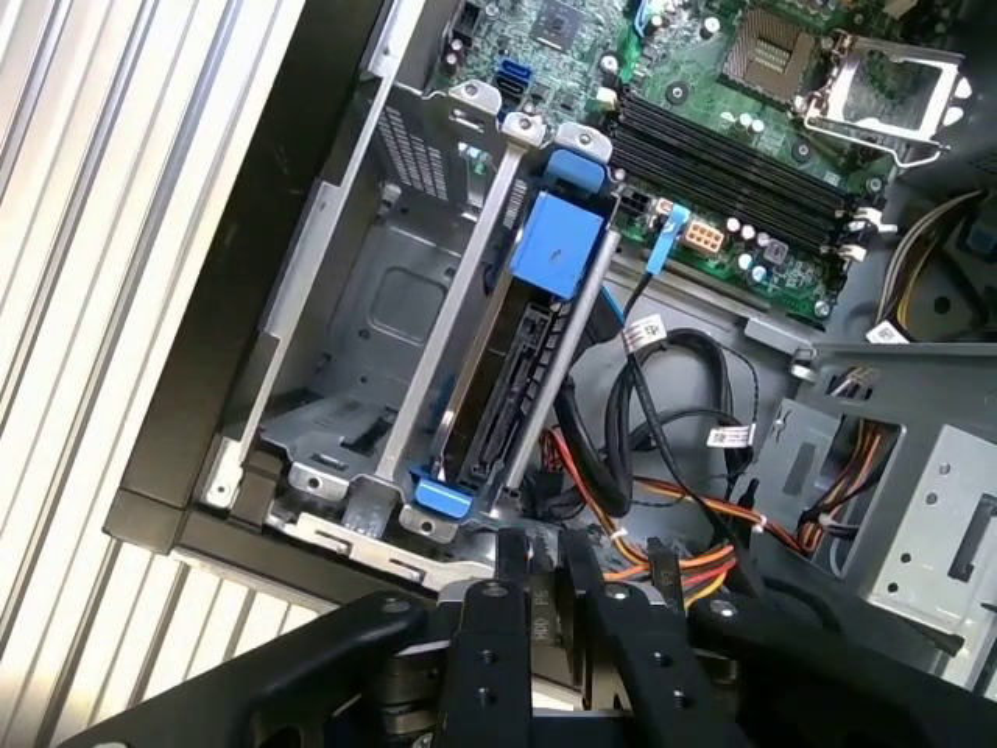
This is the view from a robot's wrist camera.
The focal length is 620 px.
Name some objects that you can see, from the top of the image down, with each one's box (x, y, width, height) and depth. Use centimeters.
green motherboard: [433, 0, 523, 321]; 32.3 cm
metal CPU socket bracket: [798, 33, 174, 135]; 32.2 cm
black RAM slot: [620, 97, 227, 112]; 31.7 cm
black RAM slot: [612, 134, 228, 118]; 32.7 cm
black RAM slot: [458, 302, 95, 187]; 19.1 cm
black cable bundle: [555, 329, 197, 188]; 24.0 cm

